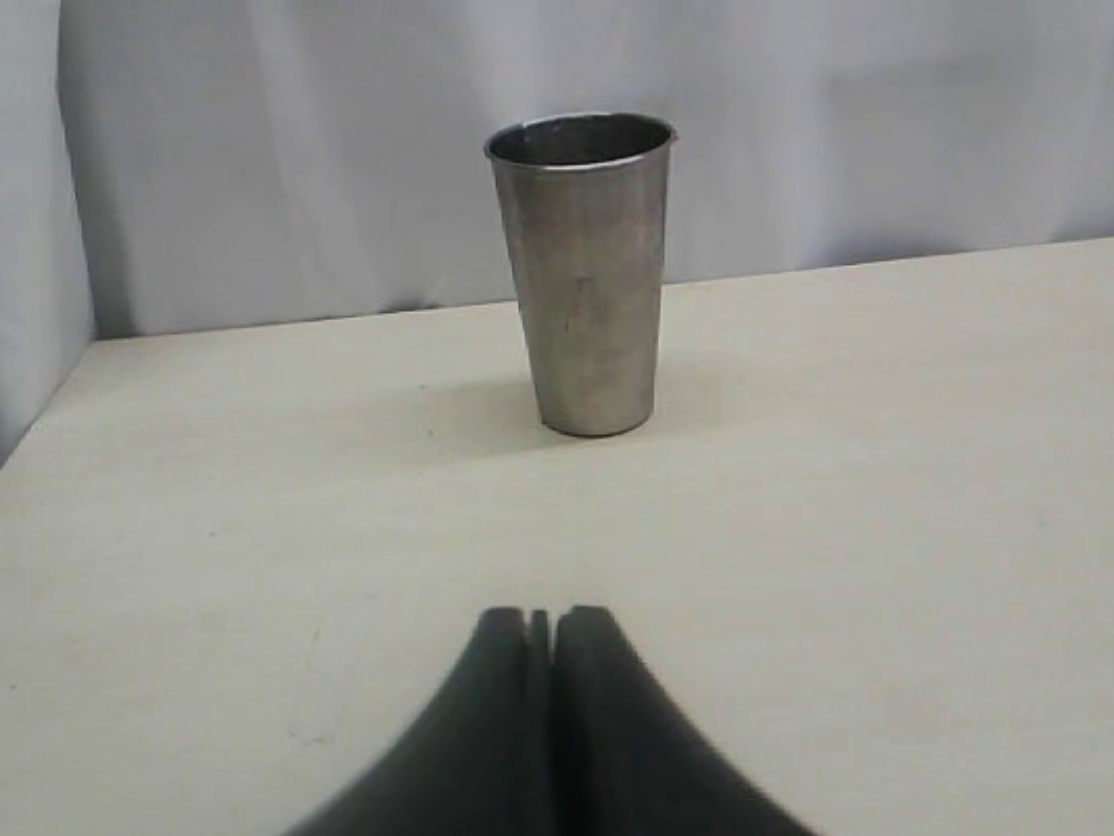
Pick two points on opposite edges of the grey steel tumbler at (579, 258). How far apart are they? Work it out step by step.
True size: about 15.9 cm
Edges: (579, 113), (579, 435)
Size in pixels = 435 - 113 = 322 px
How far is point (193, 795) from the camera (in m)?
0.342
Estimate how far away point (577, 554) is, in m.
0.436
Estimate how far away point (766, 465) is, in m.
0.484
